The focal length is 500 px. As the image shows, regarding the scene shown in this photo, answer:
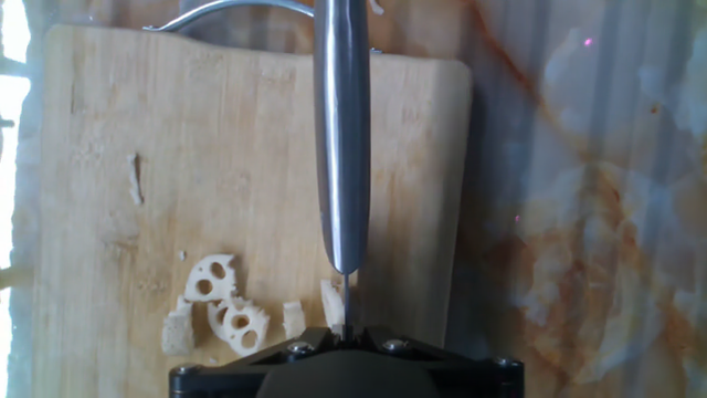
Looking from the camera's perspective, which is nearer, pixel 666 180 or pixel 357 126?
pixel 357 126

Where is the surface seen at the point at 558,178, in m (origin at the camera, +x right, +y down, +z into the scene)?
(0.118, -0.009, 0.294)

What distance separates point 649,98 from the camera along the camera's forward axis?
0.947 ft

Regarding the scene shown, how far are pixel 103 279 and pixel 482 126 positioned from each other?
0.763 feet

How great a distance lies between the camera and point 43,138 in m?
0.276

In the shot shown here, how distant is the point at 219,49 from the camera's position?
0.892 feet

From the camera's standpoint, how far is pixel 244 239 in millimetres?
279

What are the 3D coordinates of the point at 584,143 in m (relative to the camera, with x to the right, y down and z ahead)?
(0.133, -0.030, 0.291)

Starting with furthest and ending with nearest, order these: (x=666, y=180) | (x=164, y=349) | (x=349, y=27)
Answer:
(x=666, y=180), (x=164, y=349), (x=349, y=27)

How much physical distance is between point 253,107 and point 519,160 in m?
0.156

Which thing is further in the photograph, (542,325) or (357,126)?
(542,325)

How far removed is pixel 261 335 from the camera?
26.9 cm

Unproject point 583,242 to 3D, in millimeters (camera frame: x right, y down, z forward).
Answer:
(135, 29, 297)

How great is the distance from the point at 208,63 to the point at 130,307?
143mm

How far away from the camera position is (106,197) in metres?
0.277

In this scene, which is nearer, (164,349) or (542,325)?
(164,349)

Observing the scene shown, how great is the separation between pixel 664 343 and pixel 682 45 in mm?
176

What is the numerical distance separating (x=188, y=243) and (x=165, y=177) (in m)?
0.039

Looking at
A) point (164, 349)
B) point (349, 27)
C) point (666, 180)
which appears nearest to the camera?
point (349, 27)

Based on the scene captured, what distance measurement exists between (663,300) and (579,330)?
2.08 inches

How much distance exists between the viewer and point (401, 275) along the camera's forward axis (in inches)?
11.00

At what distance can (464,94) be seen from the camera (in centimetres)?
27.0

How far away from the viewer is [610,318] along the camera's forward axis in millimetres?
302
